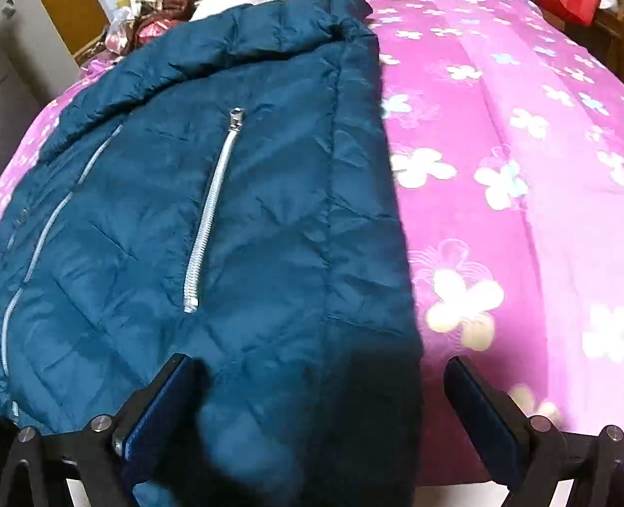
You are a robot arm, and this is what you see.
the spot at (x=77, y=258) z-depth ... 16.5 cm
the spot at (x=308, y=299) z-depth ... 12.4 cm
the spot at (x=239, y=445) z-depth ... 9.3 cm
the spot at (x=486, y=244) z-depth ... 14.5 cm
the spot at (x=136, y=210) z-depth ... 18.1 cm
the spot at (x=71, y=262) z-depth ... 16.2 cm
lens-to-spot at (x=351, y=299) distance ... 12.1 cm
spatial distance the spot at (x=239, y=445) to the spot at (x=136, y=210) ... 16.0 cm
